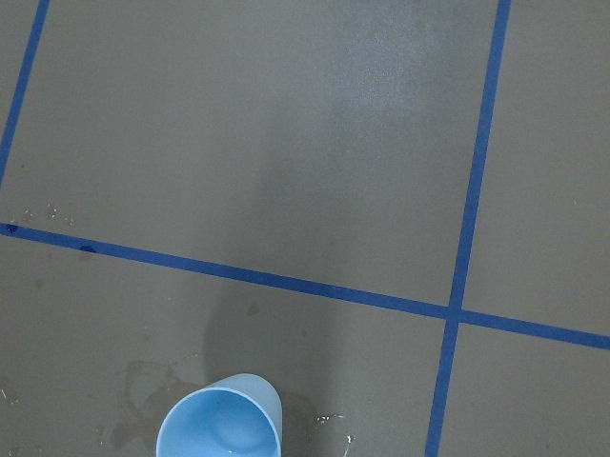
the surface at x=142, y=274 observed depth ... 363 millimeters
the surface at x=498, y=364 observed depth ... 335 millimeters
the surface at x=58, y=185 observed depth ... 376 millimeters
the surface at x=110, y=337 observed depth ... 360 millimeters
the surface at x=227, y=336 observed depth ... 353 millimeters
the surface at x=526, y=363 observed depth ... 333 millimeters
